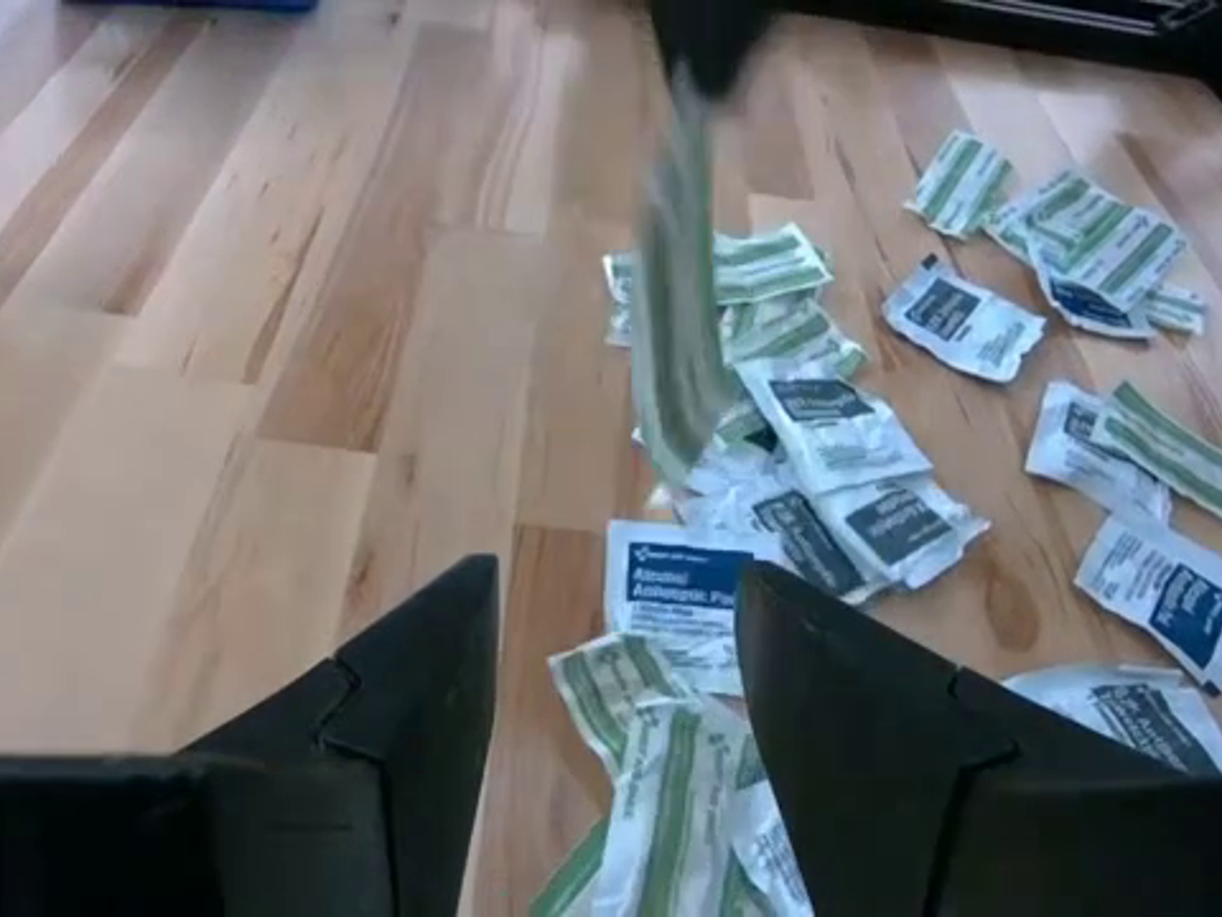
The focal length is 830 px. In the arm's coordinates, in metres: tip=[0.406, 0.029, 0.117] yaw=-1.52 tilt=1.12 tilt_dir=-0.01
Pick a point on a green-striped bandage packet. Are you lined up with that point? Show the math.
Green-striped bandage packet: pixel (953, 202)
Where the gripper would land, going straight down: (544, 877)
Gap right in the image ≈ 0.188 m
Gap up in the image ≈ 0.295 m
Image right, in the arm's axes = (cos(yaw), sin(yaw)) = (cos(-1.52), sin(-1.52)) = (0.051, -0.999)
Image up, in the arm's axes = (-sin(yaw), cos(yaw)) = (0.999, 0.051)
Move = gap right · image right + gap up · image up = 0.188 · (0.051, -0.999) + 0.295 · (0.999, 0.051) = (0.304, -0.173) m
Goal = tip + move = (0.406, 0.029) + (0.304, -0.173) = (0.710, -0.144) m
Distance to move = √(0.304² + (-0.173)²) = 0.350 m
Lined up (within 0.02 m)? 0.350 ≥ 0.02, so no
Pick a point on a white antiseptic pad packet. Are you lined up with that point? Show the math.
White antiseptic pad packet: pixel (1157, 582)
Where the gripper would land, going straight down: (544, 877)
Gap right in the image ≈ 0.194 m
Gap up in the image ≈ 0.091 m
Image right, in the arm's axes = (cos(yaw), sin(yaw)) = (cos(-1.52), sin(-1.52)) = (0.051, -0.999)
Image up, in the arm's axes = (-sin(yaw), cos(yaw)) = (0.999, 0.051)
Move = gap right · image right + gap up · image up = 0.194 · (0.051, -0.999) + 0.091 · (0.999, 0.051) = (0.101, -0.189) m
Goal = tip + move = (0.406, 0.029) + (0.101, -0.189) = (0.507, -0.160) m
Distance to move = √(0.101² + (-0.189)²) = 0.214 m
Lined up (within 0.02 m)? 0.214 ≥ 0.02, so no
